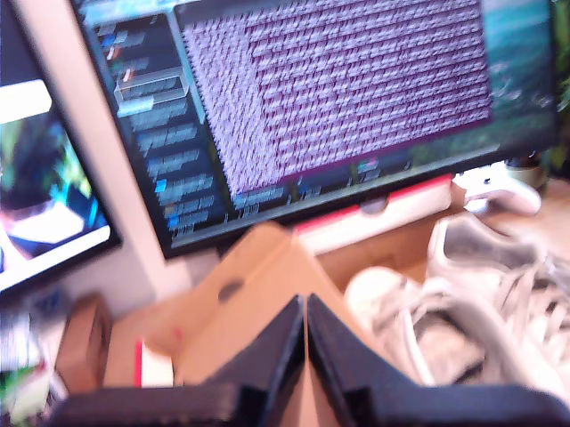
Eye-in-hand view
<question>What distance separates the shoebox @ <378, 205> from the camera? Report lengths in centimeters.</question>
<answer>49.9 cm</answer>
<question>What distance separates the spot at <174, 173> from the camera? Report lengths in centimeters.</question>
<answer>44.9 cm</answer>
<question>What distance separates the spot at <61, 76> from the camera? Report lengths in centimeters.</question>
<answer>45.0 cm</answer>
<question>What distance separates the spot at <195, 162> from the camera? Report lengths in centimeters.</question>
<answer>45.0 cm</answer>
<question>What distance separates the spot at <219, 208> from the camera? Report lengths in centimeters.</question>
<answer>47.0 cm</answer>
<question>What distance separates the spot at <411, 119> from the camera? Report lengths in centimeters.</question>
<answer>49.9 cm</answer>
